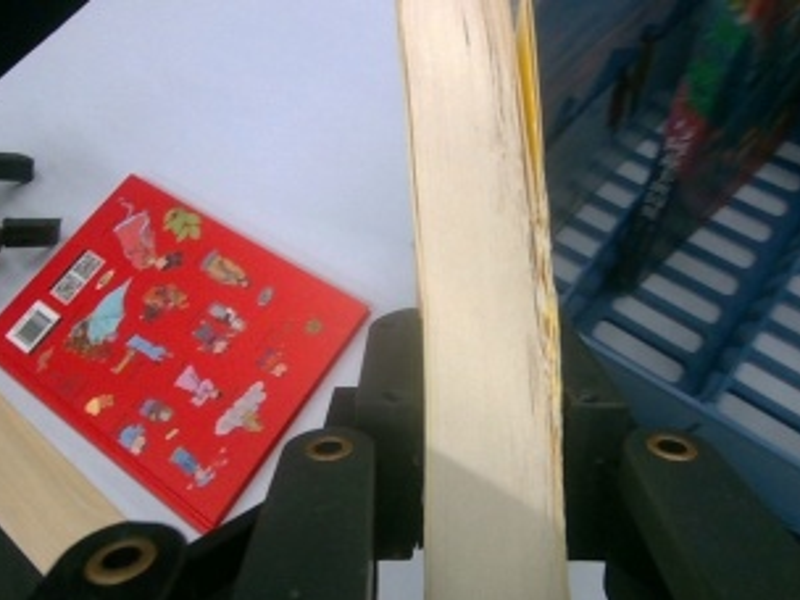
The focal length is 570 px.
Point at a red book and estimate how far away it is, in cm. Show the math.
Position in the image: (169, 335)
Edge pixels: (92, 440), (238, 234)
Apparent size = √((238 - 92)² + (440 - 234)²) = 252 px
Physical size ≈ 17.2 cm
Depth = focal length · physical size / apparent size = 570 · 17.2 / 252 = 38.9 cm
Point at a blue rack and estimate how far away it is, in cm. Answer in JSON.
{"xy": [782, 346], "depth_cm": 34.5}
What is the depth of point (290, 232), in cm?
43.3
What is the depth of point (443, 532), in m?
0.069
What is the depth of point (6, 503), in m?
0.399
